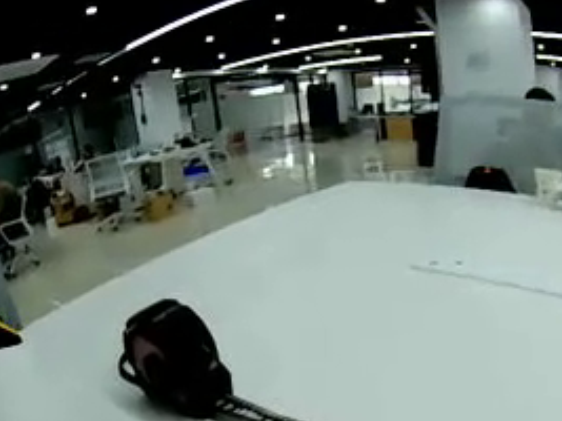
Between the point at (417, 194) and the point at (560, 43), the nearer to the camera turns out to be the point at (417, 194).
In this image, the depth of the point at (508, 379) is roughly 1.0 feet.
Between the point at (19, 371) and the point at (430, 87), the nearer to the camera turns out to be the point at (19, 371).
